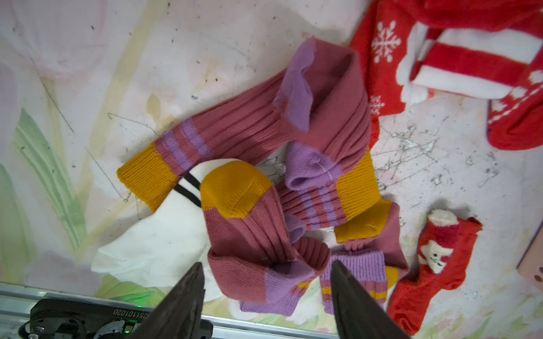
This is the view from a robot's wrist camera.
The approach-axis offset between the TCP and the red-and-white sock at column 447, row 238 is 96mm.
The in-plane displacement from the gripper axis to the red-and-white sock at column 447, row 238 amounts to 206mm right and 80mm down.
